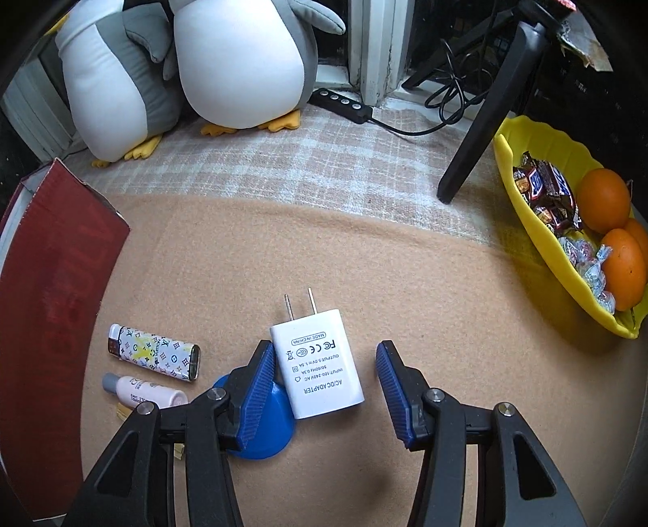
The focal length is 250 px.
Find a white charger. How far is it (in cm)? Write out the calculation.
Location: (311, 346)
Endpoints: (278, 361), (348, 341)
Apparent size = √((348 - 278)² + (361 - 341)²) = 73 px
Physical size ≈ 3.3 cm
Distance = focal length × physical size / apparent size = 250 × 3.3 / 73 = 11.3 cm
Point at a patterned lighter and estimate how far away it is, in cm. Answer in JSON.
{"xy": [160, 354], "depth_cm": 12.1}
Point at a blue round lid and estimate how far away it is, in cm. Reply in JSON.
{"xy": [275, 429], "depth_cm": 10.6}
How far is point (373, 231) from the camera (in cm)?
15.4
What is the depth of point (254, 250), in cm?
15.3
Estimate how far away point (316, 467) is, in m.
0.109
